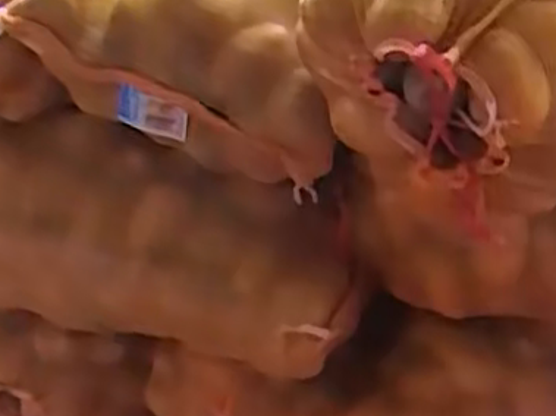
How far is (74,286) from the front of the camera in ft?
3.938

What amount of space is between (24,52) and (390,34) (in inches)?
21.61

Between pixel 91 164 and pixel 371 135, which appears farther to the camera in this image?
pixel 91 164

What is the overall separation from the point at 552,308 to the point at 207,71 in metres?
0.450

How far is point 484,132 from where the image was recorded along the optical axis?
2.655ft

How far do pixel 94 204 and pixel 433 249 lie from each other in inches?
16.68

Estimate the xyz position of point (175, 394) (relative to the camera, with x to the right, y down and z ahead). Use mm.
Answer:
(-134, 244, 1266)

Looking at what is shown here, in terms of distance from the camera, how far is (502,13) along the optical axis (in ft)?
2.594

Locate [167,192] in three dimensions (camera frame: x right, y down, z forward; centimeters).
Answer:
(-12.7, -1.8, 110.8)

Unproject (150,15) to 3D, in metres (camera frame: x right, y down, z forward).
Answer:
(-0.139, -0.210, 1.028)

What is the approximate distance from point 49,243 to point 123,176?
137 millimetres

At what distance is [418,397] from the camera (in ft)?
3.618

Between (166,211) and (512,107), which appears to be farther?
(166,211)

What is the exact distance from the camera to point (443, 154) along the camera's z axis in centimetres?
84.3

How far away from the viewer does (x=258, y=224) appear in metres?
1.035

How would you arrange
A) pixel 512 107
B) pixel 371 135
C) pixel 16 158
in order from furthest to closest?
pixel 16 158 > pixel 371 135 > pixel 512 107

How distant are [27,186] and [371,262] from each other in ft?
1.508

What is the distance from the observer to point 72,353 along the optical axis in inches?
52.00

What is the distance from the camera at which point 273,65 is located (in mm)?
1005

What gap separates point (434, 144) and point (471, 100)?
0.063 metres

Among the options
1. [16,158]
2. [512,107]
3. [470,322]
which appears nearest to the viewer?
[512,107]

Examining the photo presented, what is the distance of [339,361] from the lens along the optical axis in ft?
3.815

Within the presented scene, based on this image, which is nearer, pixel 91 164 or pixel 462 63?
pixel 462 63
